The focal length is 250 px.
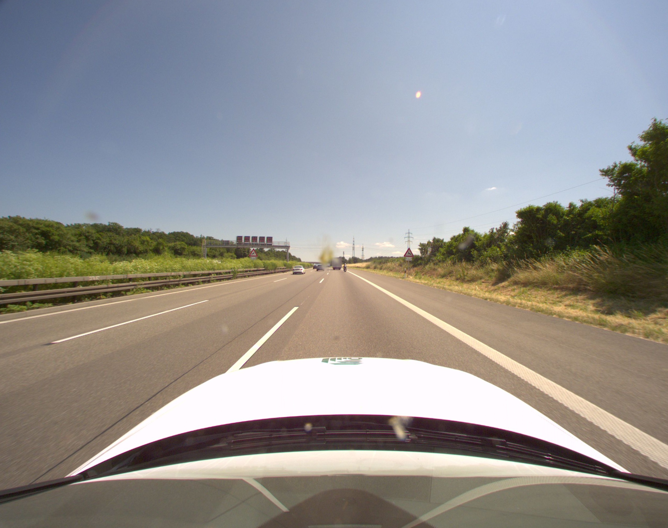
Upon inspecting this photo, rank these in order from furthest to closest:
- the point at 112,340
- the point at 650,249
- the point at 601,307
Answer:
the point at 650,249
the point at 601,307
the point at 112,340

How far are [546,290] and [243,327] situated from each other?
12.3 metres

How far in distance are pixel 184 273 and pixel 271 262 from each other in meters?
23.8

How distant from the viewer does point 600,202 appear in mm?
12635

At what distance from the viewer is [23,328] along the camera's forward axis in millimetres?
6573

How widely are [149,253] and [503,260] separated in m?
58.4

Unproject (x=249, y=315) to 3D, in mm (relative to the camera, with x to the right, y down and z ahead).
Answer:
(-2672, 1575, 7528)

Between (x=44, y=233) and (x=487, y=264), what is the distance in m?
48.9

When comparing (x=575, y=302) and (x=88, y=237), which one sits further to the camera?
(x=88, y=237)

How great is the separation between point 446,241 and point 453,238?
3.51 meters

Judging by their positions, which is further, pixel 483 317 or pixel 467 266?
pixel 467 266

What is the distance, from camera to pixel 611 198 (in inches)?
480

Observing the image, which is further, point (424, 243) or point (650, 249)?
point (424, 243)

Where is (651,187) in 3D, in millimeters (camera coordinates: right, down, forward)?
(12087, -2863, 9670)

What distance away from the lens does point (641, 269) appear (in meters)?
7.84

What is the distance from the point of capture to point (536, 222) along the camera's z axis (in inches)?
601

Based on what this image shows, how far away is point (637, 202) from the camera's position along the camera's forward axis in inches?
399

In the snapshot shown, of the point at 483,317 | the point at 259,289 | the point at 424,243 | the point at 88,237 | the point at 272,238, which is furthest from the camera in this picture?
the point at 272,238

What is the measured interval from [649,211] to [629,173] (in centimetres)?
198

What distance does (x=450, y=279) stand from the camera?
67.2 ft

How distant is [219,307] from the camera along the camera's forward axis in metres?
9.26

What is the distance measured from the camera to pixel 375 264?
2406 inches

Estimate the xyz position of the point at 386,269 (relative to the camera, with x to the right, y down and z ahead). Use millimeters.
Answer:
(9227, 1291, 48559)
